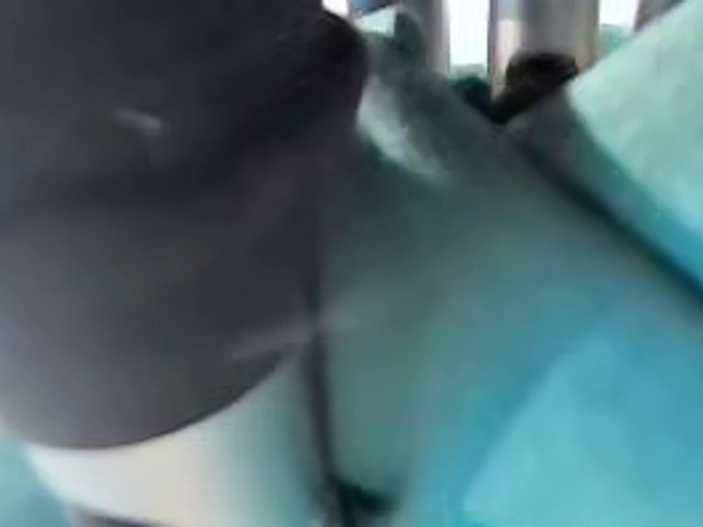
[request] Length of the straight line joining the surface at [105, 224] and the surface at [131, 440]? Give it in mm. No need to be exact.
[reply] 26 millimetres
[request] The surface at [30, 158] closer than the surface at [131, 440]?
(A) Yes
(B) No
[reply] (A) Yes
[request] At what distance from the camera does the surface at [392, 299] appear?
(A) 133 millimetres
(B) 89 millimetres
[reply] (B) 89 millimetres
